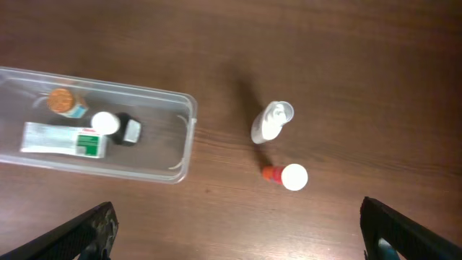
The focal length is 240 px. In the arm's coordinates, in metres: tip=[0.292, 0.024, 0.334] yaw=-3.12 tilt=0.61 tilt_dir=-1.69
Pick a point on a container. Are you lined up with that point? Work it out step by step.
Container: pixel (153, 161)
Where the gripper would land if lowered straight down: (211, 179)
Error right in the picture ≈ -0.108 m
Error up in the picture ≈ 0.033 m
Picture right, in the arm's axes = (cos(yaw), sin(yaw)) = (cos(-3.12), sin(-3.12)) = (-1.000, -0.022)
Picture up, in the arm's axes = (-sin(yaw), cos(yaw)) = (0.022, -1.000)
Move = error right × picture right + error up × picture up = -0.108 × (-1.000, -0.022) + 0.033 × (0.022, -1.000) = (0.109, -0.031) m
New position = tip + move = (0.292, 0.024) + (0.109, -0.031) = (0.401, -0.007) m
Length of the move = √(0.109² + (-0.031)²) = 0.113 m
Lined up (within 0.02 m)? 0.113 ≥ 0.02, so no
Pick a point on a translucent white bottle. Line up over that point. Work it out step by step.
Translucent white bottle: pixel (276, 115)
Where the gripper would land if lowered straight down: (211, 179)
Error right in the picture ≈ 0.085 m
Error up in the picture ≈ 0.092 m
Picture right, in the arm's axes = (cos(yaw), sin(yaw)) = (cos(-3.12), sin(-3.12)) = (-1.000, -0.022)
Picture up, in the arm's axes = (-sin(yaw), cos(yaw)) = (0.022, -1.000)
Move = error right × picture right + error up × picture up = 0.085 × (-1.000, -0.022) + 0.092 × (0.022, -1.000) = (-0.083, -0.094) m
New position = tip + move = (0.292, 0.024) + (-0.083, -0.094) = (0.209, -0.070) m
Length of the move = √((-0.083)² + (-0.094)²) = 0.125 m
Lined up before moving (within 0.02 m)? 0.125 ≥ 0.02, so no
